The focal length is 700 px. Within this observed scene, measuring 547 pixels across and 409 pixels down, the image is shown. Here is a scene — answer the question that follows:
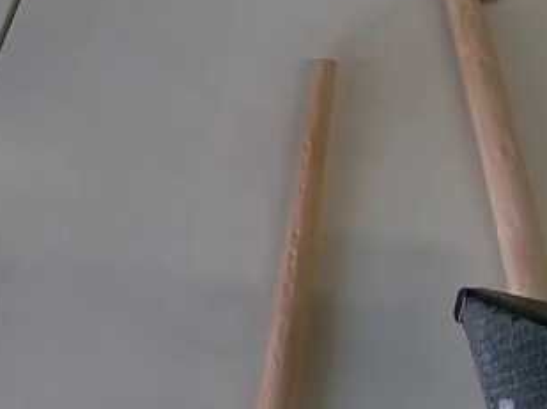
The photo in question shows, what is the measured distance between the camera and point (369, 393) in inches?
4.67

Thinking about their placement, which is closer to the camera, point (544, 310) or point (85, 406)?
point (544, 310)

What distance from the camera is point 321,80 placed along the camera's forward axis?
0.134 m

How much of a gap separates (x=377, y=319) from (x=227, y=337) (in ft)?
0.085

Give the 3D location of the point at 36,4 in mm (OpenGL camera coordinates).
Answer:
(-50, 42, -145)

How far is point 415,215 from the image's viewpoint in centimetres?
12.6

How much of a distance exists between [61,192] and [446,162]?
71 millimetres

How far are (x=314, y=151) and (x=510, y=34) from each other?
39 mm

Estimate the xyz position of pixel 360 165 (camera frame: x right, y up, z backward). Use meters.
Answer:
(0.015, 0.007, -0.130)

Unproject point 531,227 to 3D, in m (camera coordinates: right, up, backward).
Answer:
(0.042, -0.004, -0.123)

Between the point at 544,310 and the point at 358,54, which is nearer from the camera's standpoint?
the point at 544,310

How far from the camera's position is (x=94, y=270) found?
5.06 inches

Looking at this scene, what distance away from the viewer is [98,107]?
138 mm

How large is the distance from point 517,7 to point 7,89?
97 mm

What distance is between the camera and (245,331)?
12.4cm

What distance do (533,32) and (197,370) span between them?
0.273ft

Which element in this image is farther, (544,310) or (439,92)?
(439,92)

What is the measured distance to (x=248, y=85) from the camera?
0.445ft

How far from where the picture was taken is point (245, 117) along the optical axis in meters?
0.134

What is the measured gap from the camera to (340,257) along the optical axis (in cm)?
12.6
